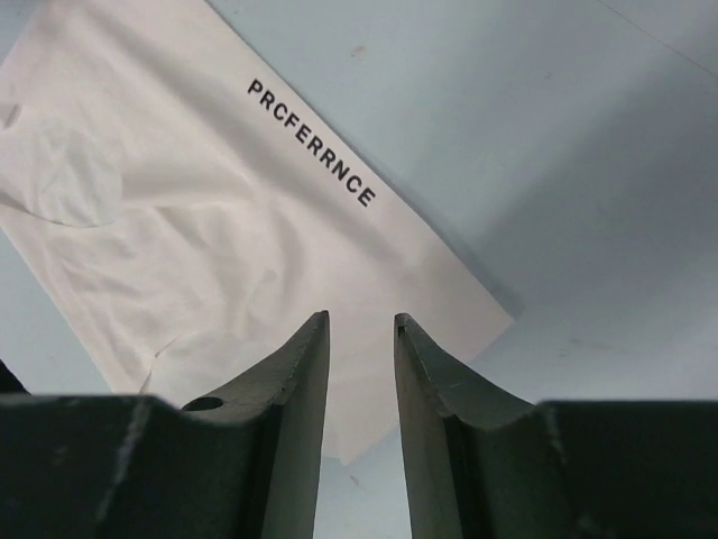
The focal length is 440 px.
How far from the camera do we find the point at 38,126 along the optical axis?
259mm

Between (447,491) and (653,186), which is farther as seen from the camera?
(653,186)

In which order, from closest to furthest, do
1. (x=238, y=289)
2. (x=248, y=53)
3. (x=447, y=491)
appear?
(x=447, y=491)
(x=248, y=53)
(x=238, y=289)

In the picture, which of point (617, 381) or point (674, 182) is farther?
point (617, 381)

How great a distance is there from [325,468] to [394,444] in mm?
45

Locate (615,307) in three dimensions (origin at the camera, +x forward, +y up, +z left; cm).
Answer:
(17.5, -1.4, -10.1)

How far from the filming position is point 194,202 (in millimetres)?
231

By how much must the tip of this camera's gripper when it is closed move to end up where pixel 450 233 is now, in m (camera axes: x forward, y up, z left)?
(0.042, 0.034, -0.039)

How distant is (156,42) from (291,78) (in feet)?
0.263

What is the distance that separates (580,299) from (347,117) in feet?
0.415

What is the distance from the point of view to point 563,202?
0.569ft

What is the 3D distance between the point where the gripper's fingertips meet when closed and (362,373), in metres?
0.077

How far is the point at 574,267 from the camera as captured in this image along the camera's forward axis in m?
0.177

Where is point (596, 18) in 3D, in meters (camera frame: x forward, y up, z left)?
(0.158, 0.093, -0.085)

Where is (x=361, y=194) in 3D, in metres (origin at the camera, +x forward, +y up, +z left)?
(0.201, 0.035, 0.001)

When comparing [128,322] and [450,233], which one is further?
[128,322]

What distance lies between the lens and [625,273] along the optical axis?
0.171 m

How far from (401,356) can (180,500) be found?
0.084 metres

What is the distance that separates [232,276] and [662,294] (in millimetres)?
196

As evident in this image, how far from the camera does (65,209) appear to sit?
0.264 meters

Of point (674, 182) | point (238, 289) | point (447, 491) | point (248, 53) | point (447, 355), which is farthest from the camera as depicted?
point (238, 289)

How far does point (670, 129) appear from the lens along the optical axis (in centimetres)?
15.7

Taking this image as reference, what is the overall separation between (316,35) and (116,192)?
0.145m

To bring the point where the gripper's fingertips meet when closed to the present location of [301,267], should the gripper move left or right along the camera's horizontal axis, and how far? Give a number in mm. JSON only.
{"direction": "left", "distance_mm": 30}

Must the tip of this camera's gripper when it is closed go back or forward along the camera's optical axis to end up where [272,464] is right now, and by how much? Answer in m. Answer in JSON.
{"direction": "back", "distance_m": 0.089}

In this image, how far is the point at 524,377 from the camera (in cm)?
19.3

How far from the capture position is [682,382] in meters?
0.172
